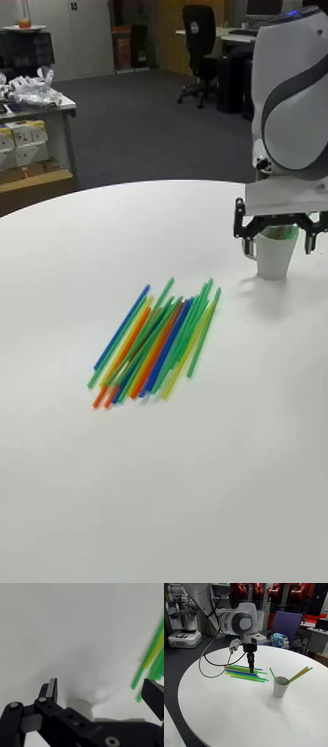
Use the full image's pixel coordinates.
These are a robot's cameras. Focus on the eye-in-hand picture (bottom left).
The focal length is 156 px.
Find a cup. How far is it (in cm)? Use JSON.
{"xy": [80, 707], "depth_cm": 33.4}
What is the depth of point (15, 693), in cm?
38.0
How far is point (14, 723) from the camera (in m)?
0.089
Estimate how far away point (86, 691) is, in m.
0.355
